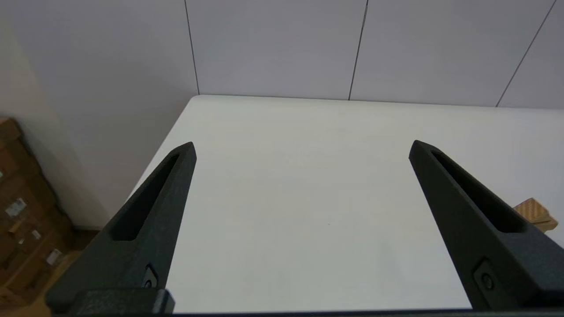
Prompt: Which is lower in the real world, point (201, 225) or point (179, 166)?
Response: point (201, 225)

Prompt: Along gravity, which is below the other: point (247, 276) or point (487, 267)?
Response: point (247, 276)

